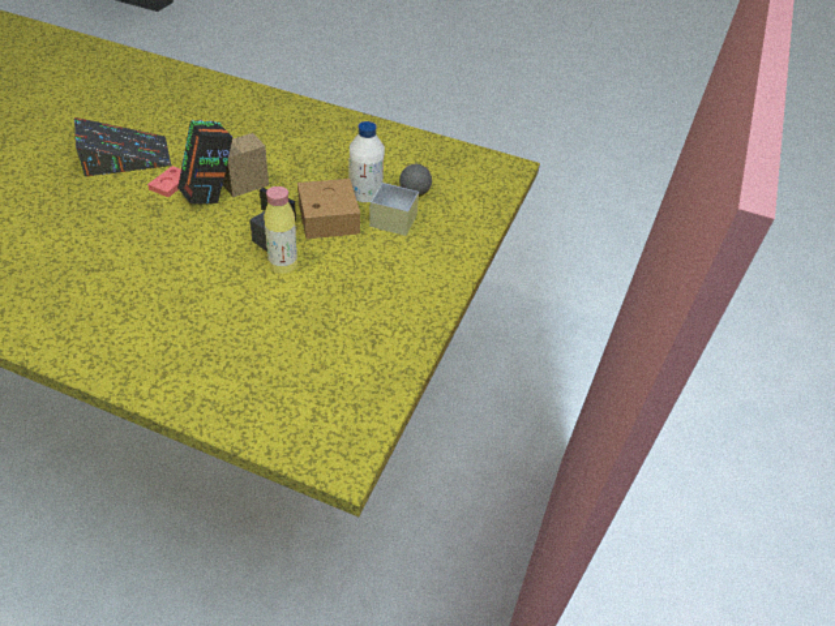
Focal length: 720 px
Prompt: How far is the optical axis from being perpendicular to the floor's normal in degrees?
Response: 45

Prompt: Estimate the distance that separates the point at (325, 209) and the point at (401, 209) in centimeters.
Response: 12.1

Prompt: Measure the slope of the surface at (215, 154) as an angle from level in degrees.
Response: 90

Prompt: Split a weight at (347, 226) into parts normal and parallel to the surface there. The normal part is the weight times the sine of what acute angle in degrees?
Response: 0

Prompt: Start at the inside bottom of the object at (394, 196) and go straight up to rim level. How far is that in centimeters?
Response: 4.8

